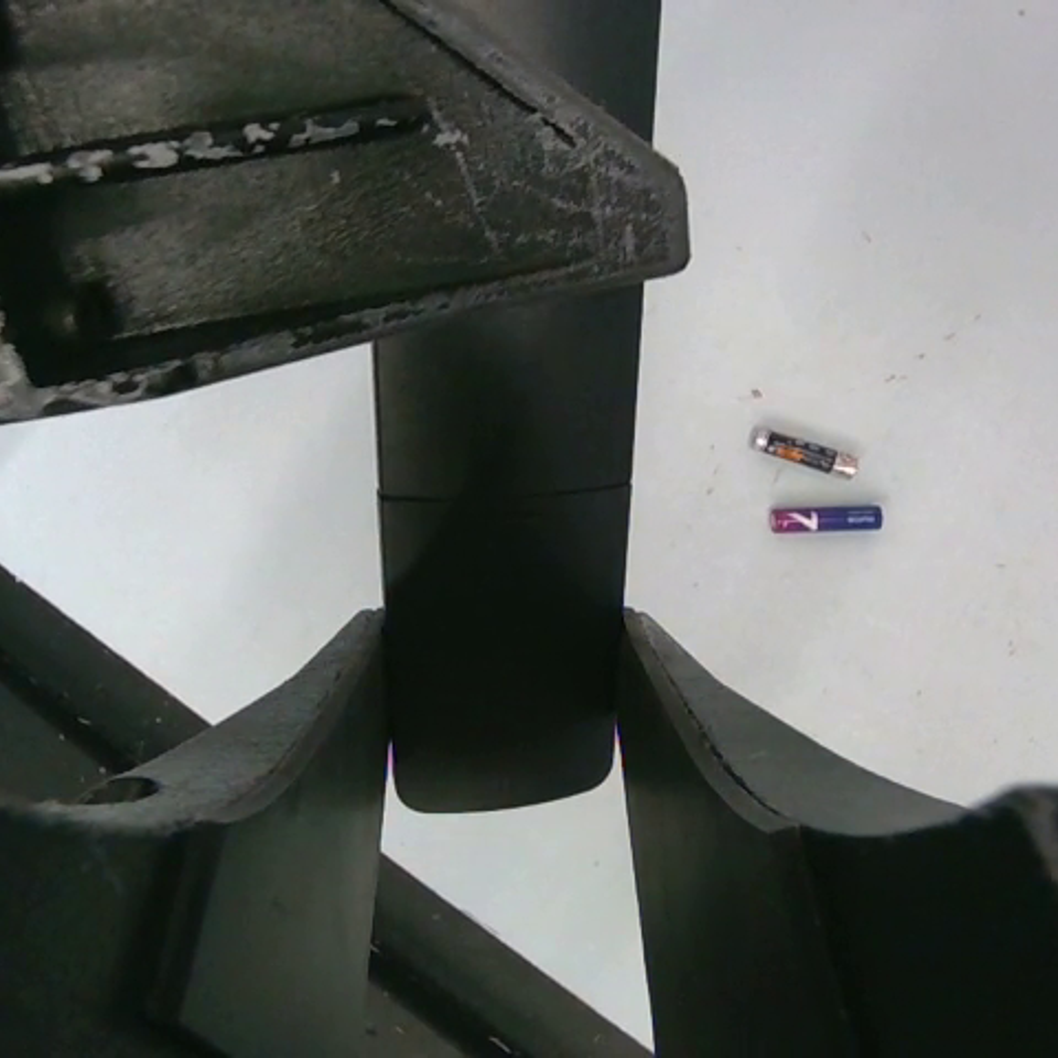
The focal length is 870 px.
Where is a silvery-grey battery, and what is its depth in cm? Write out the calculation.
Location: (770, 441)
Edges: (752, 436), (859, 470)
Span in pixels = √((859 − 752)² + (470 − 436)²) = 112 px
Physical span ≈ 4.6 cm
Distance from the camera = focal length × physical span / span in pixels = 870 × 4.6 / 112 = 35.7 cm
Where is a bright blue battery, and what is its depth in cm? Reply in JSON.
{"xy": [790, 519], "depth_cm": 35.5}
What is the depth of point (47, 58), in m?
0.09
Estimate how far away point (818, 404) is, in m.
0.37
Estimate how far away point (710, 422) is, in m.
0.37
